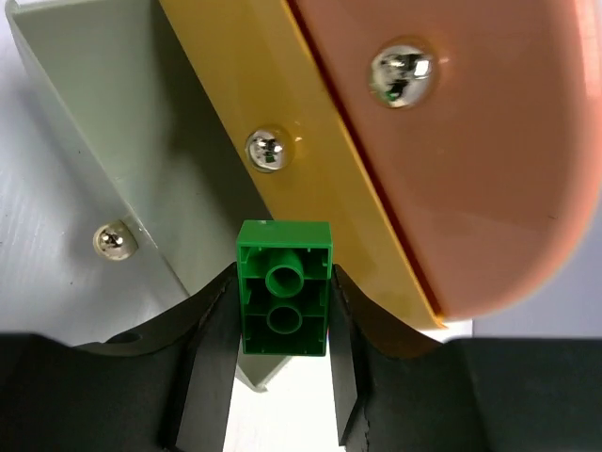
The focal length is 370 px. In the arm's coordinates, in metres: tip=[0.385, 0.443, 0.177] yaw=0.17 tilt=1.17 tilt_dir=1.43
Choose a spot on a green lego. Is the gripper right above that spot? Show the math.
Green lego: pixel (284, 299)
Spot straight below the gripper: (285, 272)
Offset right in the picture ≈ -0.009 m
Offset up in the picture ≈ -0.012 m
Picture right, in the arm's axes = (cos(yaw), sin(yaw)) = (cos(0.17), sin(0.17)) = (0.986, 0.169)
Picture up, in the arm's axes = (-sin(yaw), cos(yaw)) = (-0.169, 0.986)
Move = offset right × picture right + offset up × picture up = -0.009 × (0.986, 0.169) + (-0.012) × (-0.169, 0.986) = (-0.007, -0.013) m
New position = tip + move = (0.385, 0.443) + (-0.007, -0.013) = (0.378, 0.430) m
Length of the move = √((-0.007)² + (-0.013)²) = 0.015 m
Lined up (within 0.02 m)? 0.015 < 0.02, so yes
